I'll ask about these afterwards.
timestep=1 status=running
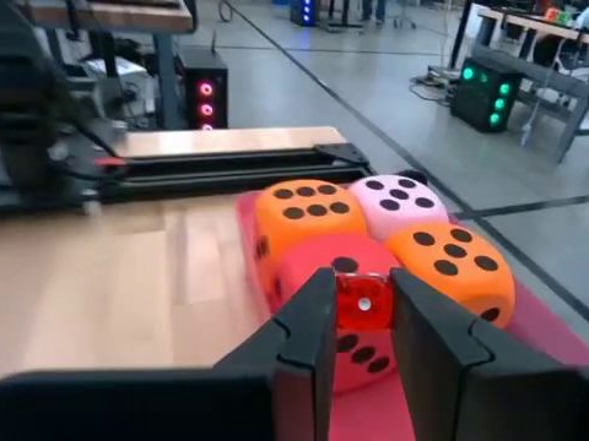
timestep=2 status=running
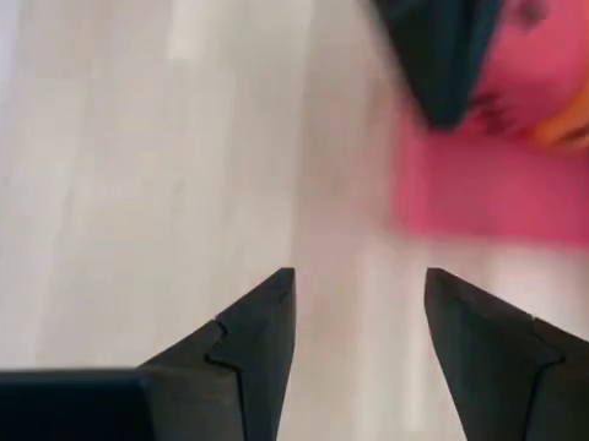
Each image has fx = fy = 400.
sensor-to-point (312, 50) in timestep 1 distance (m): 4.797
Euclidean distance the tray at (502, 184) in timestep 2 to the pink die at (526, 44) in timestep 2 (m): 0.105
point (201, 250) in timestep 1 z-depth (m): 0.393
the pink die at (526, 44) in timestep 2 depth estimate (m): 0.202
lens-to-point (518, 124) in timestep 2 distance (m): 0.244
